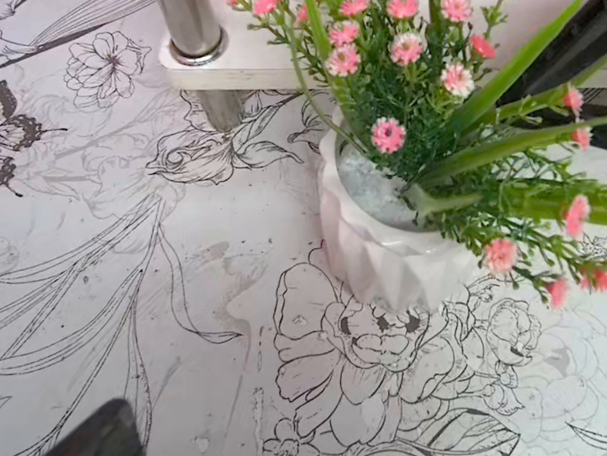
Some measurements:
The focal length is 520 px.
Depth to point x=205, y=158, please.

It's roughly 13.1 inches from the lens.

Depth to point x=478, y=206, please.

It's roughly 6.8 inches from the lens.

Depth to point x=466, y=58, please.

It's roughly 6.2 inches from the lens.

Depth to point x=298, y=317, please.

It's roughly 11.2 inches from the lens.

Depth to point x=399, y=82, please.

It's roughly 6.5 inches from the lens.

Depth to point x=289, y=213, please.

It's roughly 12.2 inches from the lens.

